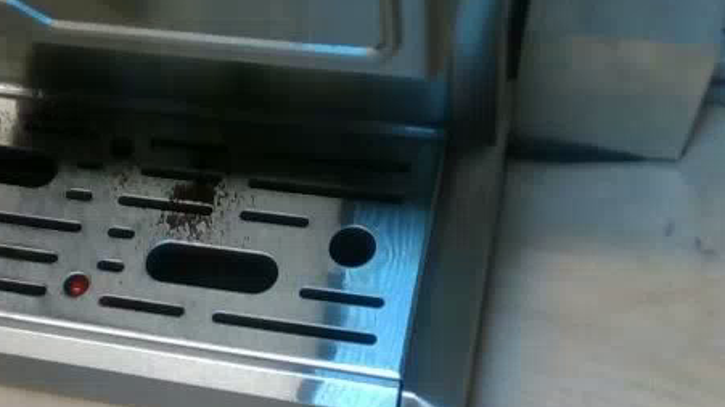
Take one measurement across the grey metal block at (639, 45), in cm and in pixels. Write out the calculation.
Physical size ≈ 7.6 cm
Edges: (524, 31), (718, 55)
Size in pixels = √((718 − 524)² + (55 − 31)²) = 195 px
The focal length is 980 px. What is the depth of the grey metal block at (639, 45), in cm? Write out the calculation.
Depth = focal length × physical size ÷ size in pixels = 980 × 7.6 ÷ 195 = 38.2 cm
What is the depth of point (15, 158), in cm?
44.6
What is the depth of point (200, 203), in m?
0.419
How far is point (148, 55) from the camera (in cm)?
41.8
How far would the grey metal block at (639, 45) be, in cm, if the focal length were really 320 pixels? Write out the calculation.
Depth = focal length × physical size ÷ size in pixels = 320 × 7.6 ÷ 195 = 12.5 cm
